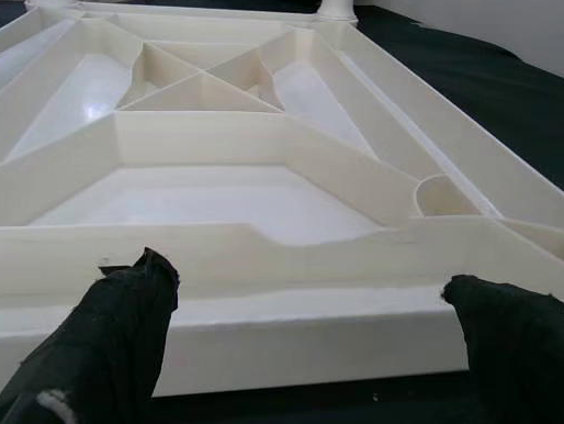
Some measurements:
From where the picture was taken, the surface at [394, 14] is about 852 mm away.
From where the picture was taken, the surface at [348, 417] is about 153 mm away.
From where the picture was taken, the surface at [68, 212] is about 207 mm away.
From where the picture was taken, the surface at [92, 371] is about 62 mm away.
